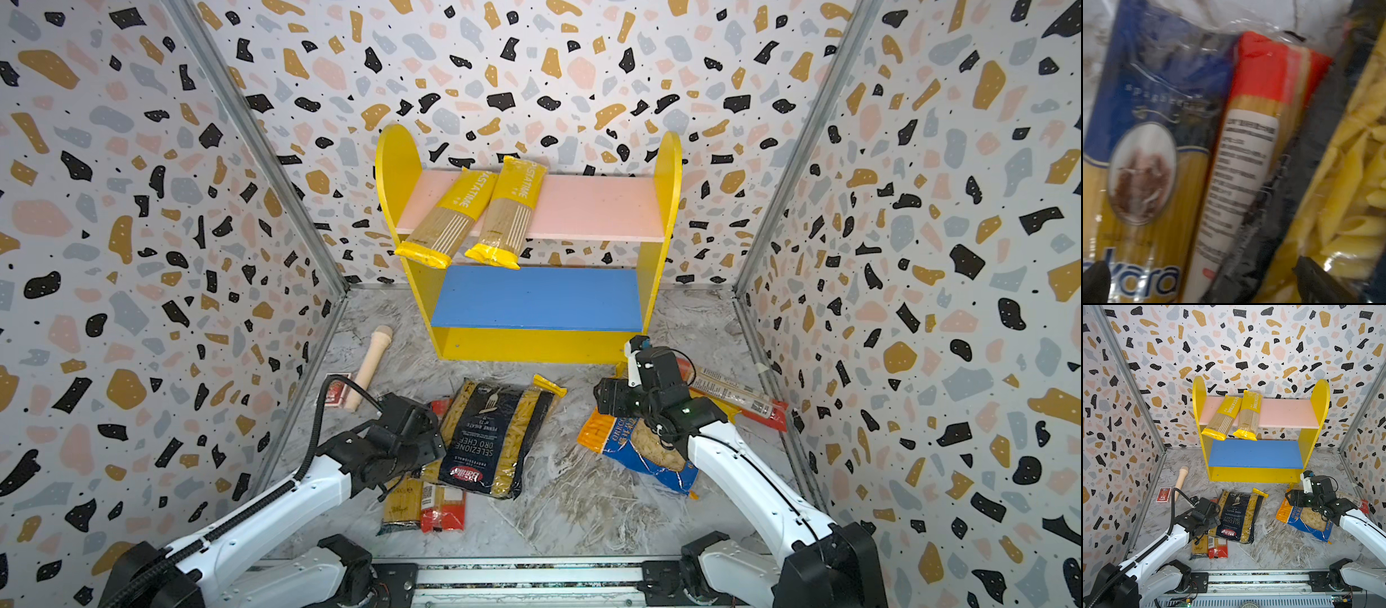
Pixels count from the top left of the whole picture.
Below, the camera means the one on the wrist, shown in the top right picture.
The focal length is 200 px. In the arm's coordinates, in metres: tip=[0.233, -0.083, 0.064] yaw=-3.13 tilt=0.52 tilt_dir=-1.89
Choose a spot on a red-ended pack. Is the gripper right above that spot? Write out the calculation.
Red-ended pack: pixel (1257, 141)
Going straight down, the gripper lands at: (1191, 243)
Offset right in the picture ~ 0.040 m
Offset up in the picture ~ 0.061 m
Picture right, in the arm's axes = (cos(yaw), sin(yaw)) = (cos(-3.13), sin(-3.13)) = (-1.000, -0.012)
Picture up, in the arm's axes = (-sin(yaw), cos(yaw)) = (0.012, -1.000)
Move = offset right * picture right + offset up * picture up = 0.040 * (-1.000, -0.012) + 0.061 * (0.012, -1.000) = (-0.039, -0.061) m
Target = tip + move = (0.233, -0.083) + (-0.039, -0.061) = (0.194, -0.144) m
Distance to move = sqrt((-0.039)**2 + (-0.061)**2) = 0.072 m
Lined up (within 0.02 m)? 0.072 >= 0.02, so no
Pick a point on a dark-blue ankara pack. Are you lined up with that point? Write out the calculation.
Dark-blue ankara pack: pixel (1144, 167)
Going straight down, the gripper lands at: (1191, 243)
Offset right in the picture ~ -0.029 m
Offset up in the picture ~ 0.046 m
Picture right, in the arm's axes = (cos(yaw), sin(yaw)) = (cos(-3.13), sin(-3.13)) = (-1.000, -0.012)
Picture up, in the arm's axes = (-sin(yaw), cos(yaw)) = (0.012, -1.000)
Move = offset right * picture right + offset up * picture up = -0.029 * (-1.000, -0.012) + 0.046 * (0.012, -1.000) = (0.030, -0.046) m
Target = tip + move = (0.233, -0.083) + (0.030, -0.046) = (0.263, -0.129) m
Distance to move = sqrt(0.030**2 + (-0.046)**2) = 0.055 m
Lined up (within 0.02 m)? 0.055 >= 0.02, so no
